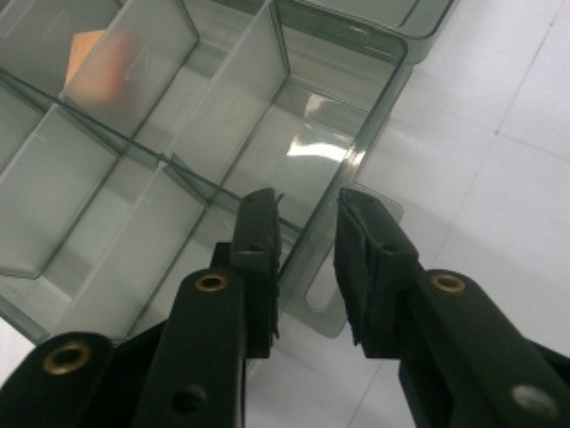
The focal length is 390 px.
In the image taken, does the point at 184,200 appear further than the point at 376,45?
Yes

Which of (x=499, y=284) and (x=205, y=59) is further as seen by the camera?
(x=205, y=59)

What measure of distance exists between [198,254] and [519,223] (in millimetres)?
115

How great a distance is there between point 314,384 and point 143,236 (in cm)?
7.5

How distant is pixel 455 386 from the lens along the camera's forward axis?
53mm

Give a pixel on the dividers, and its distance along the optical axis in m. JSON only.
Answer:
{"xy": [98, 54], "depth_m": 0.134}

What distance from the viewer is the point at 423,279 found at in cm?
7.1

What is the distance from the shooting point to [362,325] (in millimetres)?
79

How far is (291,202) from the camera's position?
5.85 inches

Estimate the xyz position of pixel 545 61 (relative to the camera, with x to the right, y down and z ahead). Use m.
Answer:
(0.099, -0.058, 0.149)

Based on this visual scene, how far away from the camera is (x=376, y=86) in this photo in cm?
15.6

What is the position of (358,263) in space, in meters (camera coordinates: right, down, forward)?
(0.015, 0.010, 0.081)

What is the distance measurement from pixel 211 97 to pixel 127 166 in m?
0.063

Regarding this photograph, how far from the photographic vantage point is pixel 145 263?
13.1cm

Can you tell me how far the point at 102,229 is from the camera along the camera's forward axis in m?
0.158

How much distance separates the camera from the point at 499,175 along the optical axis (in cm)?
14.0

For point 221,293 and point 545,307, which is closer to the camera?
point 221,293

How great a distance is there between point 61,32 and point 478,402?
0.198 m
